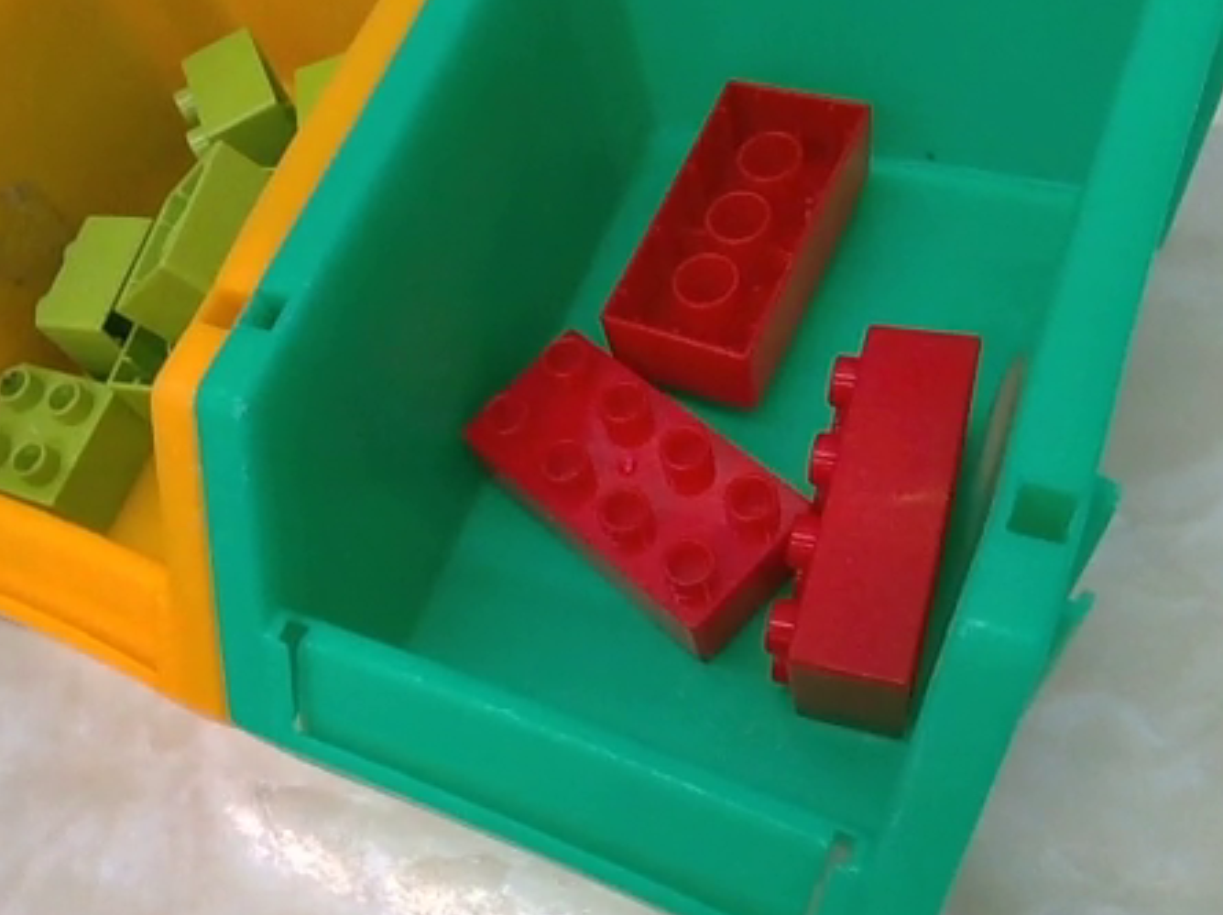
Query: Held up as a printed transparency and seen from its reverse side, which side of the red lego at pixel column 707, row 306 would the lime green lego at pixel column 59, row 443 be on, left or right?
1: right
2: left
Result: 1
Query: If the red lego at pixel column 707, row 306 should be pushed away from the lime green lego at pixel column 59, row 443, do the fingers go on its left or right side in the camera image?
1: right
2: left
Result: 2
